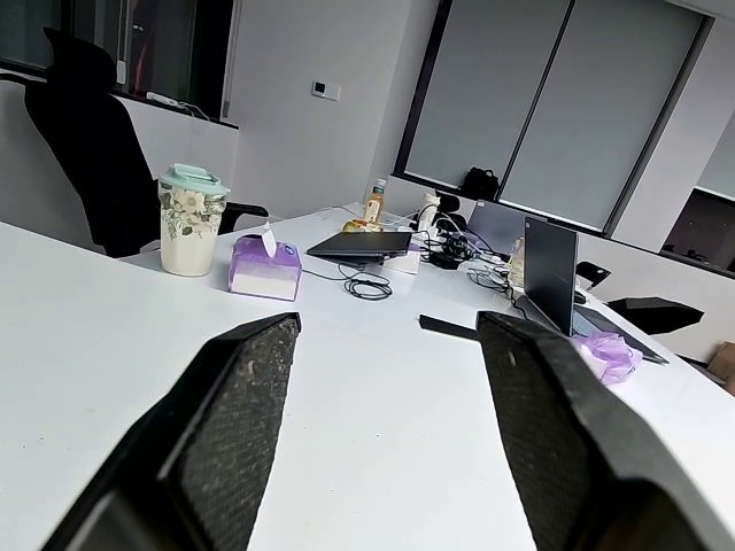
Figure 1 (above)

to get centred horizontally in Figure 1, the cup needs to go right.
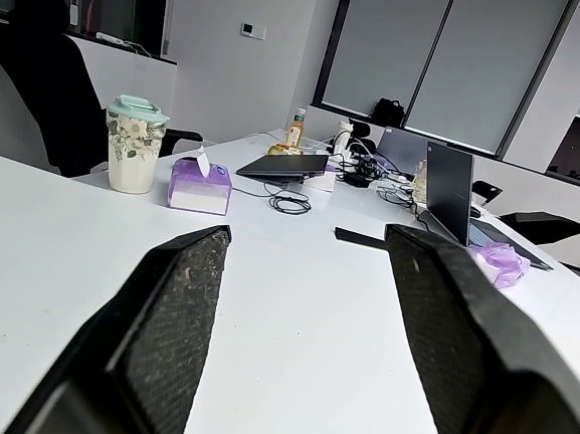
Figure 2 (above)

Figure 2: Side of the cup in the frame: left.
